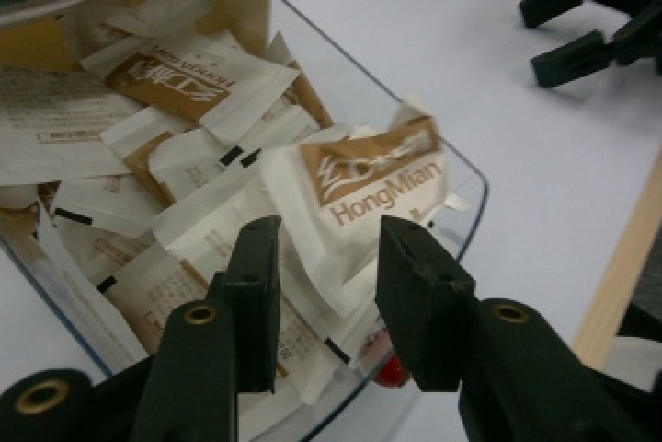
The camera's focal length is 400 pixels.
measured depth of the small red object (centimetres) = 12.1
